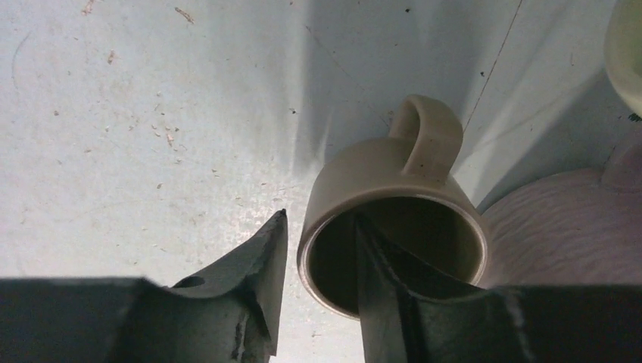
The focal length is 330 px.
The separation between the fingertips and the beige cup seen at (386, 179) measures 2 inches.
